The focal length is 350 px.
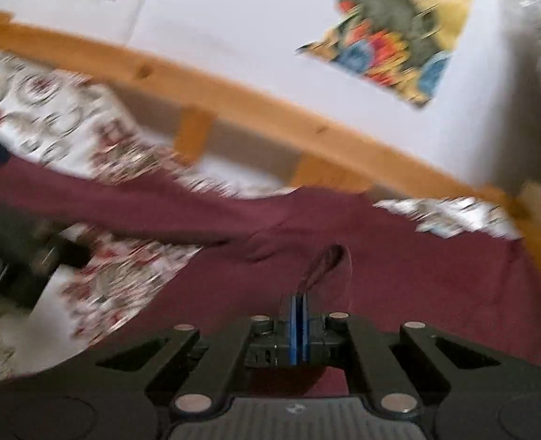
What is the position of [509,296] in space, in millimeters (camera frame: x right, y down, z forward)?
(269, 88, 322)

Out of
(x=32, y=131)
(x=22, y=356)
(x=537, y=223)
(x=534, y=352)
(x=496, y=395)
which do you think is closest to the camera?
(x=496, y=395)

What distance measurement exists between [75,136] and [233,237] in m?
0.29

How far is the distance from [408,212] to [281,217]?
171mm

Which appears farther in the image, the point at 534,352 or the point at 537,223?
the point at 537,223

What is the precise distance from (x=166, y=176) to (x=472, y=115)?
0.52 m

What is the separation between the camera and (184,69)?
476 mm

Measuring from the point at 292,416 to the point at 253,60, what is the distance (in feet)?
1.83

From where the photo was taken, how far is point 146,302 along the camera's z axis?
0.28 metres

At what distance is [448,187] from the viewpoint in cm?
50.1

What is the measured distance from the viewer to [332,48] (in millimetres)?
513

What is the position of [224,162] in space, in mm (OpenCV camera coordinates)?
(-72, -89, 540)

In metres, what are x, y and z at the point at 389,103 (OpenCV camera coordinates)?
(0.196, -0.196, 0.536)

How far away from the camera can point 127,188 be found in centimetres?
39.5

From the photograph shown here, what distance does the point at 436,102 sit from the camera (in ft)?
1.73

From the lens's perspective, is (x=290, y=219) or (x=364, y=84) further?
(x=364, y=84)

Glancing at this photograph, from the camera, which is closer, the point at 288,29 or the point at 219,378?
the point at 219,378

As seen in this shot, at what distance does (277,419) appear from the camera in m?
0.05

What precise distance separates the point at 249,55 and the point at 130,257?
0.38 meters

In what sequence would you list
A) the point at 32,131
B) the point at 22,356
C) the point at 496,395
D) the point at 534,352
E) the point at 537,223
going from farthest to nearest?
the point at 537,223
the point at 32,131
the point at 534,352
the point at 22,356
the point at 496,395

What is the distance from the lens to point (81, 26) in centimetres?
51.0

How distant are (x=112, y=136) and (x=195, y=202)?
7.58 inches

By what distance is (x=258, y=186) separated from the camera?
505 mm
